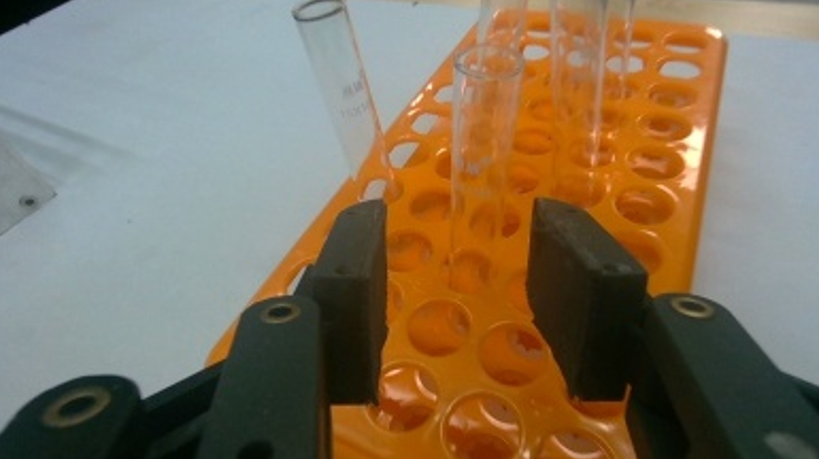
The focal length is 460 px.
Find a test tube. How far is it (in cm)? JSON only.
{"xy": [320, 13], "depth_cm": 12.6}
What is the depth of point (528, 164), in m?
0.175
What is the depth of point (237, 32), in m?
0.404
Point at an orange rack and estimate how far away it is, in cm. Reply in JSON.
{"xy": [477, 428], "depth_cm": 11.6}
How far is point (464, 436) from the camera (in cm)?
11.5
